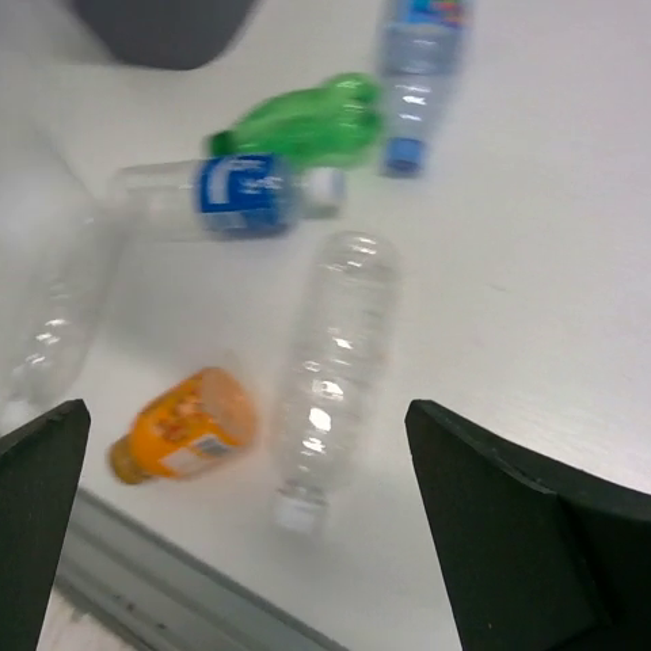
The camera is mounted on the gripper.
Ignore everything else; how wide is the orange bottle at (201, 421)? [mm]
61 mm
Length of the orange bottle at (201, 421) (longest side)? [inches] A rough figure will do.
5 in
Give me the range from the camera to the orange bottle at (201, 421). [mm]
366 mm
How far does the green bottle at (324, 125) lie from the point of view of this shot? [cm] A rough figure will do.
44 cm
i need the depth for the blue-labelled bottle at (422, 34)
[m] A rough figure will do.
0.41 m
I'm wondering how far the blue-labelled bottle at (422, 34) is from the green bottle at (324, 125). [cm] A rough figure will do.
10 cm
